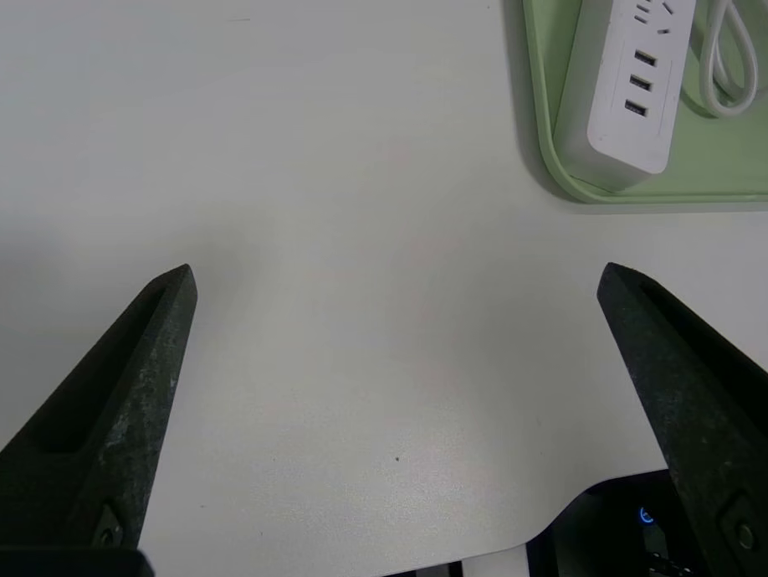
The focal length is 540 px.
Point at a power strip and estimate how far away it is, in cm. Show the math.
Pixel: (630, 43)
Edges: (566, 79), (678, 99)
Apparent size = √((678 − 566)² + (99 − 79)²) = 114 px
Actual size ≈ 5.6 cm
Distance from the camera = focal length × actual size ÷ apparent size = 540 × 5.6 ÷ 114 = 26.5 cm
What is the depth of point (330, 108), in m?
0.264
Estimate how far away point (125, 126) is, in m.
0.239
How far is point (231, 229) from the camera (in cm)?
24.6
